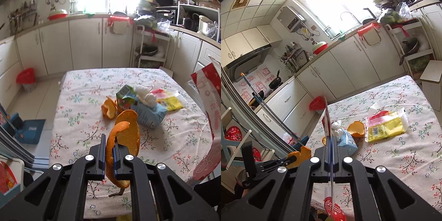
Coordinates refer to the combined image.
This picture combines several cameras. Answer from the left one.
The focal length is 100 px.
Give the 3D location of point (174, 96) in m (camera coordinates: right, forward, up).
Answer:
(0.235, 0.331, 0.051)

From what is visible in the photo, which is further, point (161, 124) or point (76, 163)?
point (161, 124)

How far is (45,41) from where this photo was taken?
32.80 inches

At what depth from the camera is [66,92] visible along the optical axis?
31.4 cm

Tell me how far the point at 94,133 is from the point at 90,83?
0.663 ft

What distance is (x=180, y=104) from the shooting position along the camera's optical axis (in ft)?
1.006

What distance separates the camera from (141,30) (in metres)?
0.799

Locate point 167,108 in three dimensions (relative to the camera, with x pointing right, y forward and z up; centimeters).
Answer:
(17.1, 28.3, 0.6)

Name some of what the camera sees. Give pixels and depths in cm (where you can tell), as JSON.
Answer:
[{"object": "blue dustpan", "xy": [29, 131], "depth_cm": 57.9}, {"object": "red bag", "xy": [27, 79], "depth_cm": 88.5}, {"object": "crushed blue carton", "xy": [141, 108], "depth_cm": 23.1}, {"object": "floral-clothed table", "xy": [80, 95], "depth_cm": 31.2}, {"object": "curled orange peel", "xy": [124, 134]}]

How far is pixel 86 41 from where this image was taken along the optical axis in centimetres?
96.9

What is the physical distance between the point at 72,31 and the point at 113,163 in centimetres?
125.3

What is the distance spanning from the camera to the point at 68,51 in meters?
1.013

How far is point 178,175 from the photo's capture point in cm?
15.1

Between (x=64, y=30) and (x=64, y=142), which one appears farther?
(x=64, y=30)

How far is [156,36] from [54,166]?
1.172 m

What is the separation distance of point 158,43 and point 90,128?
1309 mm

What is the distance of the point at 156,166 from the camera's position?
66 millimetres

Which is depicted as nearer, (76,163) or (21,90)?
(76,163)
